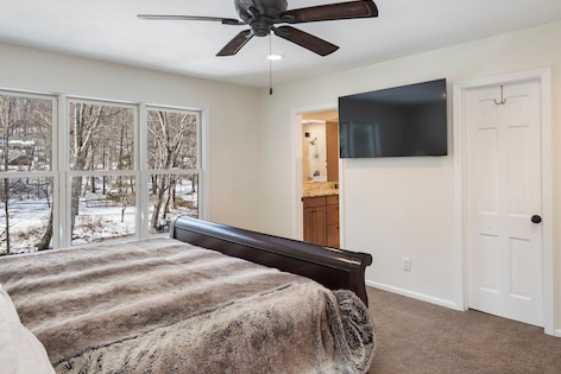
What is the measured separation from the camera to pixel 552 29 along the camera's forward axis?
2.93 m

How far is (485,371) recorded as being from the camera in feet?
7.90

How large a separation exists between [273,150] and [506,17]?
302 cm

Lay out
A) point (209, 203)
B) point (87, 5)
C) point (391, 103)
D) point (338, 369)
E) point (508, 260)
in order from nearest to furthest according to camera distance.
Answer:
point (338, 369) → point (87, 5) → point (508, 260) → point (391, 103) → point (209, 203)

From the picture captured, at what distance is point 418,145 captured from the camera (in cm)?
366

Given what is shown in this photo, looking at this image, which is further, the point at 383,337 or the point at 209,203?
the point at 209,203

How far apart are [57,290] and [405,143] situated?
312 cm

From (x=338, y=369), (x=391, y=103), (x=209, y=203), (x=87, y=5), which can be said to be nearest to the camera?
(x=338, y=369)

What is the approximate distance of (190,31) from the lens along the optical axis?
3.13m

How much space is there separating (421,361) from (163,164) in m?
3.39

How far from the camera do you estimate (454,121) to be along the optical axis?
349 centimetres

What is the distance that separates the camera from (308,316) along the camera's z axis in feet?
5.81

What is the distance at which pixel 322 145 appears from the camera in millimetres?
6387

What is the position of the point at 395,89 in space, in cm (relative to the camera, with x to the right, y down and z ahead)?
(113, -95, 382)

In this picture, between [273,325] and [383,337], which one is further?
[383,337]

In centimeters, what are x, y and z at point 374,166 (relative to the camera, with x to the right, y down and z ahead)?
(102, -21, 414)

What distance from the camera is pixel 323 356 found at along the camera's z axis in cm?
179

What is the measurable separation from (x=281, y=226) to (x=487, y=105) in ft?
9.19

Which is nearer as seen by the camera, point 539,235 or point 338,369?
point 338,369

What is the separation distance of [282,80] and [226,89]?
73 cm

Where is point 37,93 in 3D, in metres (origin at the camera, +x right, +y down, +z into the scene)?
(-2.24, -0.86, 3.66)

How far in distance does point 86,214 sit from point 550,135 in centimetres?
425

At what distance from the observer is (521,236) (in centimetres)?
316
